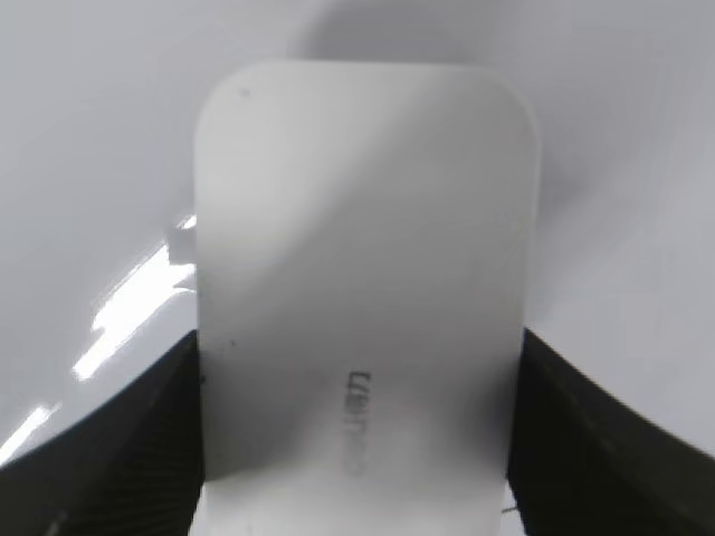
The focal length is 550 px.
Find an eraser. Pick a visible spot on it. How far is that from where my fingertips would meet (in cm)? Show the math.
Where the fingertips would meet: pixel (354, 362), depth ≈ 12.1 cm
Eraser: pixel (363, 256), depth ≈ 10.2 cm
Ahead = object depth - fingertip depth = 10.2 - 12.1 = -1.9 cm
Right of the fingertips ≈ 0.2 cm
Down from the fingertips ≈ -2.4 cm
Straight-line distance = sqrt(ahead^2 + right^2 + down^2) = sqrt((-1.9)^2 + 0.2^2 + (-2.4)^2) = 3.1 cm
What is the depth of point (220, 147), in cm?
9.9
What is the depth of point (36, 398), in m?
0.193
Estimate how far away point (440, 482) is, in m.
0.111
